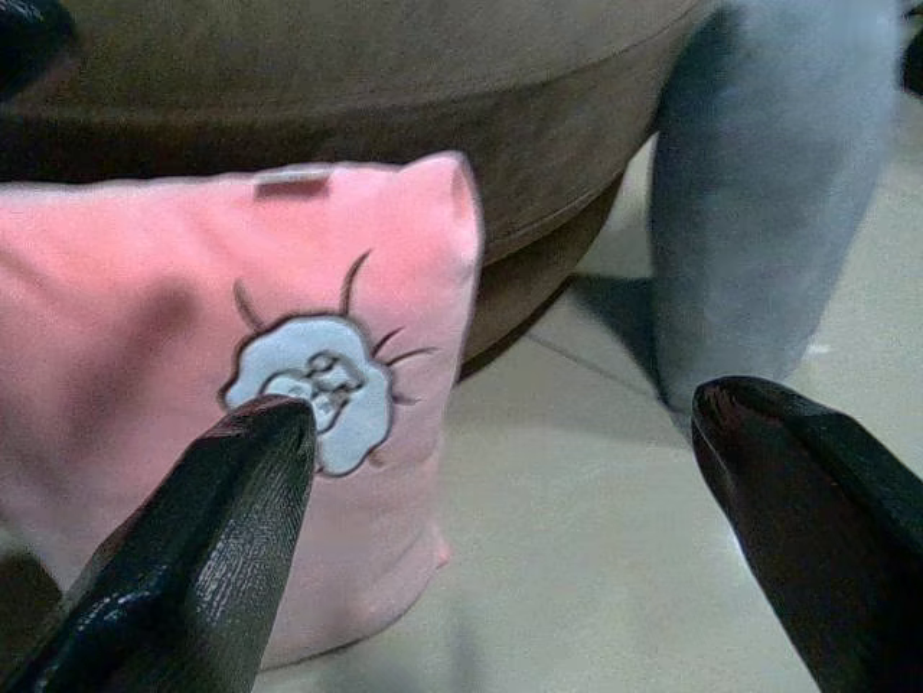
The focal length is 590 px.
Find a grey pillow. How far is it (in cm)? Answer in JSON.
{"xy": [773, 188], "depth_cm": 40.8}
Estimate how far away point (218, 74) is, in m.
0.26
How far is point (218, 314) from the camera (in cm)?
21.5
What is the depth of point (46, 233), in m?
0.20
